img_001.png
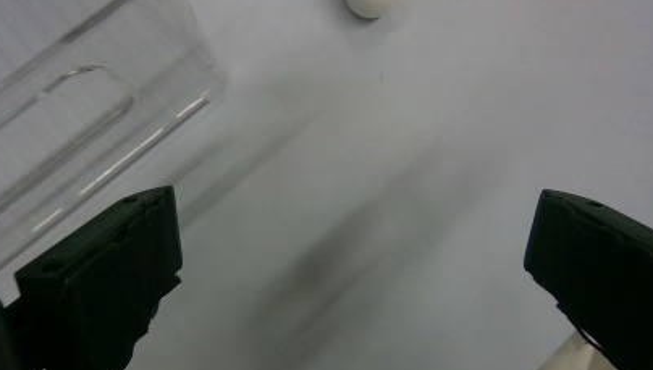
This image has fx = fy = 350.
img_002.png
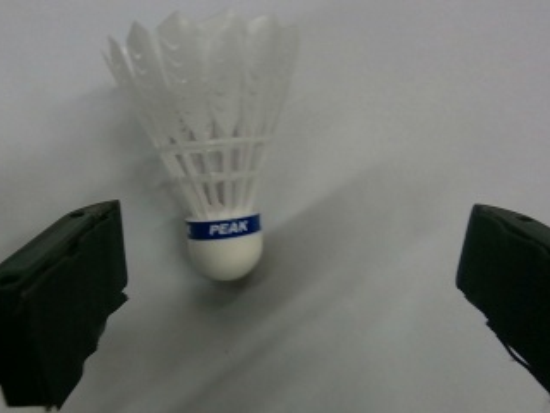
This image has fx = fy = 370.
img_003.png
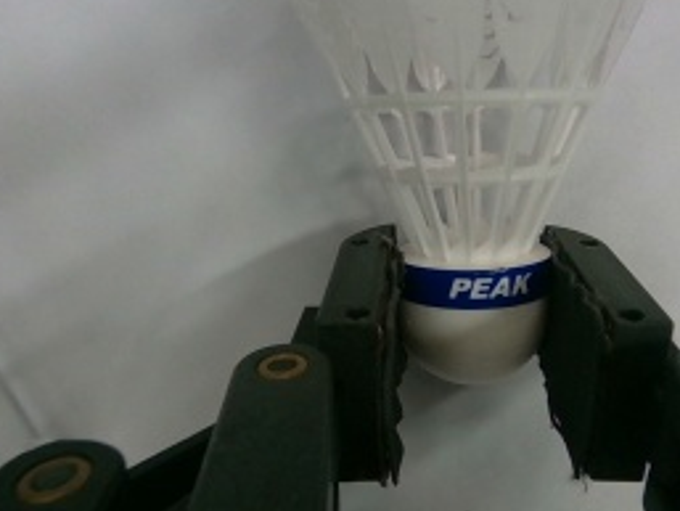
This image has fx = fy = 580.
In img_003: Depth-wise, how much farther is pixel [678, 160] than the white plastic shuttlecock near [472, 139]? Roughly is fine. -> 38 millimeters.
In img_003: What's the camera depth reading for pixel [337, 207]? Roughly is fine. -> 111 millimeters.
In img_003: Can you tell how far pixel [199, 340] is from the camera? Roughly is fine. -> 113 millimeters.
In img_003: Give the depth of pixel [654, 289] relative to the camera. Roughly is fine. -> 107 millimeters.
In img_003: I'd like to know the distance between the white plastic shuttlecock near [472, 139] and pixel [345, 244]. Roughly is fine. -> 30 millimeters.
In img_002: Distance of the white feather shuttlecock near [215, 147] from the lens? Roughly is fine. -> 117 millimeters.
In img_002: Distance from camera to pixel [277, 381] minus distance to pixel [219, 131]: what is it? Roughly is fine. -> 25 millimeters.
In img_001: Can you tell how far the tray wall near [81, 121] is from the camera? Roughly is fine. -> 161 millimeters.
